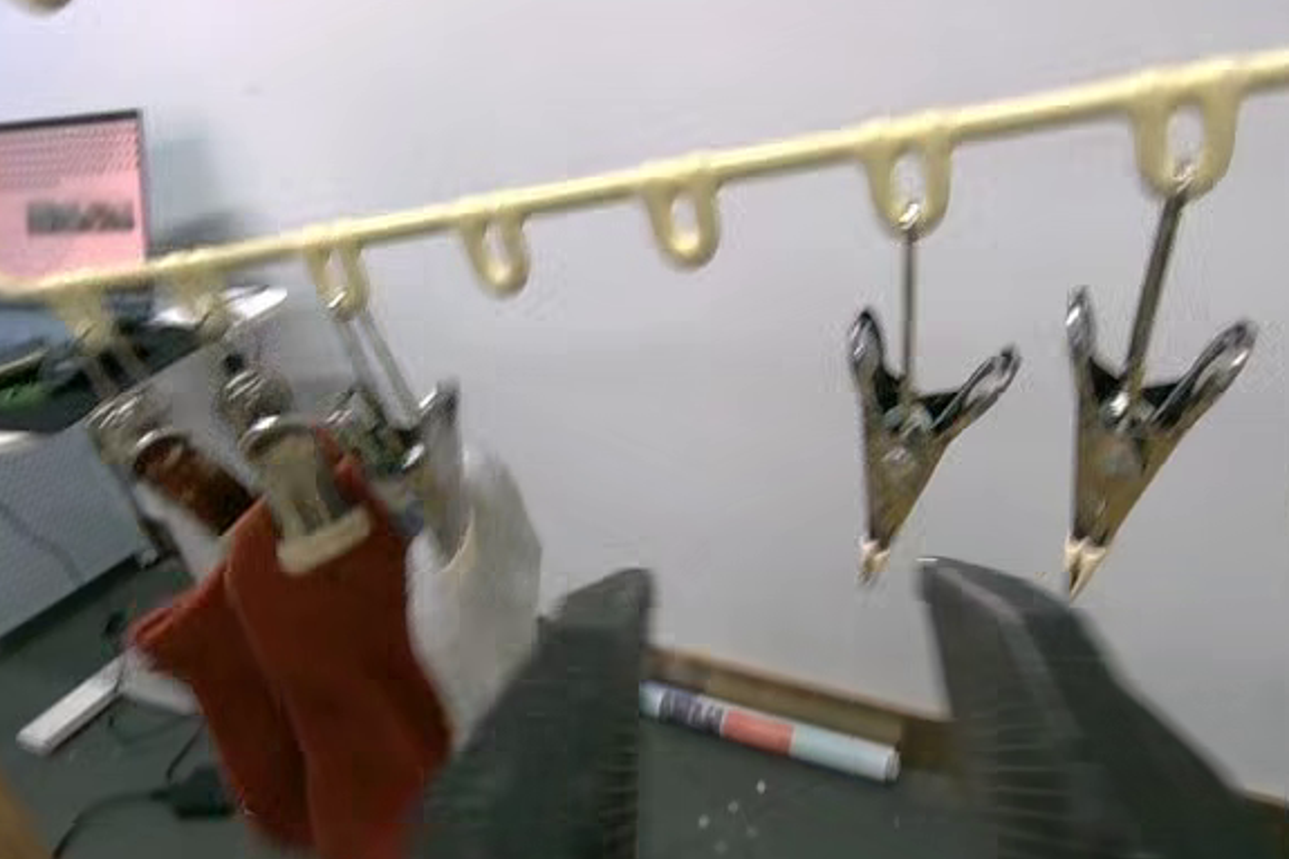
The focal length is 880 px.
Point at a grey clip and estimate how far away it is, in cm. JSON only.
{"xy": [1110, 465], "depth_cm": 17.4}
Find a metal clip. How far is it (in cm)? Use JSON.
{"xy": [906, 427], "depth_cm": 18.8}
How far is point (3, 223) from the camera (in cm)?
116.1
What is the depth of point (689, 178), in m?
0.163
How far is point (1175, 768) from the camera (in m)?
0.068
